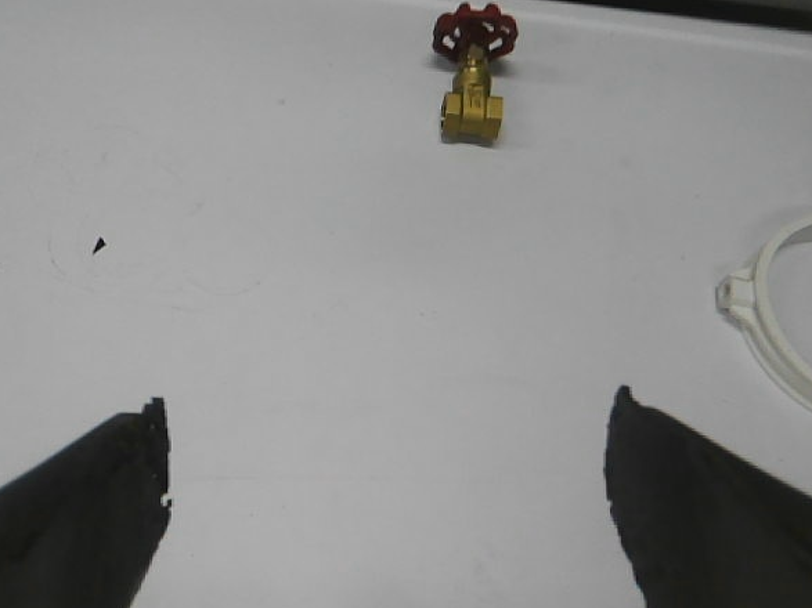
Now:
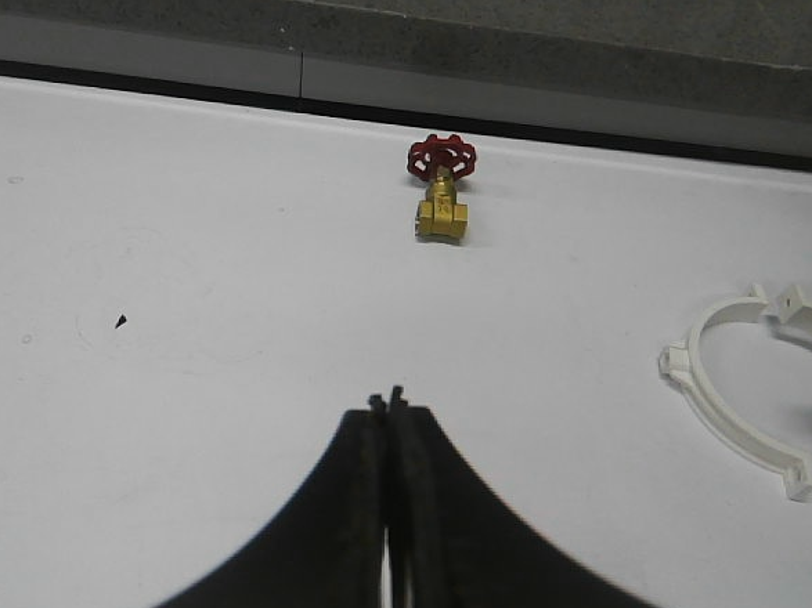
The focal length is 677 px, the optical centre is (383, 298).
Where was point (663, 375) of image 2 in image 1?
[721, 309]
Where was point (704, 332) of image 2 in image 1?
[776, 256]
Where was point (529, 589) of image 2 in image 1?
on the gripper
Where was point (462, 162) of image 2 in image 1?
[500, 38]
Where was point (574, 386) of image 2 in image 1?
[617, 323]
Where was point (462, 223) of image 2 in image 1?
[496, 120]
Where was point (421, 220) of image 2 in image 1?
[447, 117]
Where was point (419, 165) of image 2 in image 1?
[447, 42]
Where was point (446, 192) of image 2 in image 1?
[478, 81]
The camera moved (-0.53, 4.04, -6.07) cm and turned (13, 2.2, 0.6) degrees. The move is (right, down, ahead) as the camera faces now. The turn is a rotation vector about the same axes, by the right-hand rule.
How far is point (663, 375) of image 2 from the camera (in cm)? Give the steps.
Same point in image 1: (721, 309)
Lens distortion: small
With the camera's turn undone = (721, 309) rotated by (-13, -2.2, -0.6) degrees = (699, 461)
Parallax in y = 461 − 375 = 86 px
Pixels from centre = 461 − 298 = 163 px
Depth = (focal length × move down − pixels from centre × move ahead) ÷ parallax = (677 × 4.04 − 163 × (-6.07)) ÷ 86 = (2735.08 − (-989.41)) ÷ 86 = 3724.49 ÷ 86 = 43.3 cm
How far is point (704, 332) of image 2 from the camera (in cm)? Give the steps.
Same point in image 1: (776, 256)
Lens distortion: small
With the camera's turn undone = (776, 256) rotated by (-13, -2.2, -0.6) degrees = (746, 406)
Parallax in y = 406 − 332 = 74 px
Pixels from centre = 406 − 298 = 108 px
Depth = (focal length × move down − pixels from centre × move ahead) ÷ parallax = (677 × 4.04 − 108 × (-6.07)) ÷ 74 = (2735.08 − (-655.56)) ÷ 74 = 3390.64 ÷ 74 = 45.8 cm
